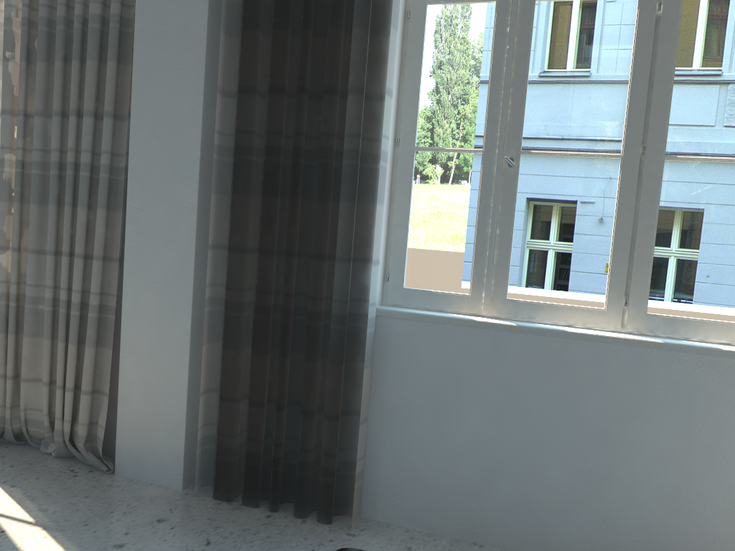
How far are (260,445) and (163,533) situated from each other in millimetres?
509

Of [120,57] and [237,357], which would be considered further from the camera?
[120,57]

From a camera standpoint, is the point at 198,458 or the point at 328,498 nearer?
the point at 328,498

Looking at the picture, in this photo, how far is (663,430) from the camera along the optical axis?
2367 millimetres

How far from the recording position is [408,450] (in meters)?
2.68

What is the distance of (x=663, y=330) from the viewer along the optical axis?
2438mm

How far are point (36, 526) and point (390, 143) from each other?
6.80 ft

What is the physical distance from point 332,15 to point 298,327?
1295 millimetres

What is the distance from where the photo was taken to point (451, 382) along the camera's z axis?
2.61 meters

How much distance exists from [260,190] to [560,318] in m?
1.38

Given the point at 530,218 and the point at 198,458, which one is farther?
the point at 198,458

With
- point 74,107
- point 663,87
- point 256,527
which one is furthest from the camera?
point 74,107

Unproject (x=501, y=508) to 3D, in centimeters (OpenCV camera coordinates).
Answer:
(54, 91, 257)

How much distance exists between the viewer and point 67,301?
305 cm

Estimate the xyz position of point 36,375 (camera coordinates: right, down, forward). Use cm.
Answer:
(-166, 46, 319)

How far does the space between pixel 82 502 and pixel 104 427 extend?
0.38m

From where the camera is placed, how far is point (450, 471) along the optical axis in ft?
8.63

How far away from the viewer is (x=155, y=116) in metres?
2.83

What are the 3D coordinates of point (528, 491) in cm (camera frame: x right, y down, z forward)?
(64, 83, 253)

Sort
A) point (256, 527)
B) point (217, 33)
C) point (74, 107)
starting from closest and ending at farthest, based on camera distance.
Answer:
point (256, 527)
point (217, 33)
point (74, 107)

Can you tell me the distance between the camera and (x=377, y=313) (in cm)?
268

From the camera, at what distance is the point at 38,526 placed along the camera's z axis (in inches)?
97.3

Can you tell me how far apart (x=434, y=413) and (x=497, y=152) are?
1102 mm
